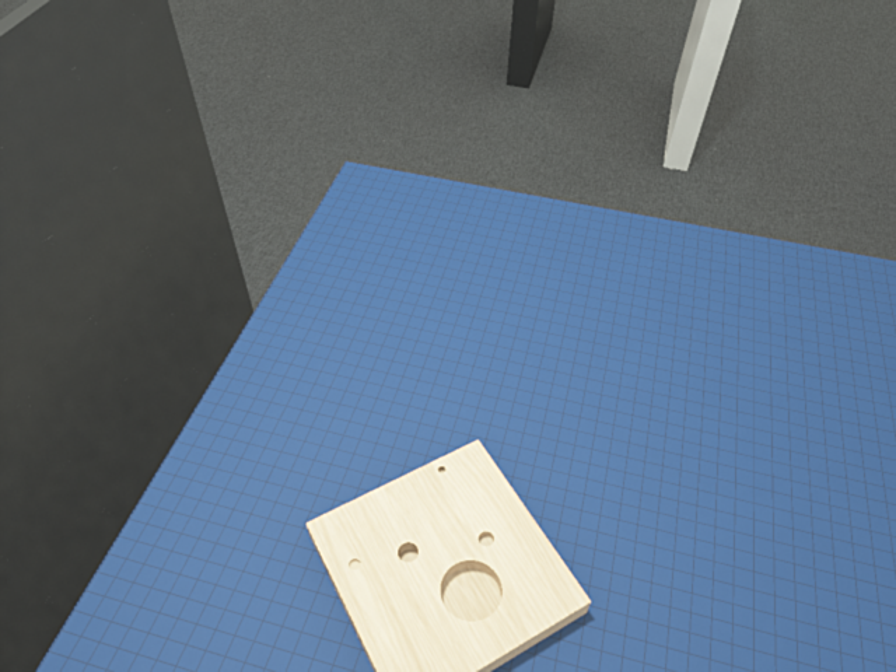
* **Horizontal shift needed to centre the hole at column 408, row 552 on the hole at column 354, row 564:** 5 centimeters
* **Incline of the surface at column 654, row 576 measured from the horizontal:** 0 degrees
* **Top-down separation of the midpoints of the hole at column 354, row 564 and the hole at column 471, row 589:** 10 centimeters
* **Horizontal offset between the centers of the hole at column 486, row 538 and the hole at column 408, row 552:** 7 centimeters
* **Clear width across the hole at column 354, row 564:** 1 centimeter
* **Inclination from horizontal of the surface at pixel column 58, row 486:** 90 degrees
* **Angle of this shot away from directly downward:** 41 degrees
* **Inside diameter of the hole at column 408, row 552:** 2 centimeters
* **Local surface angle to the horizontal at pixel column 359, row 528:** 0 degrees
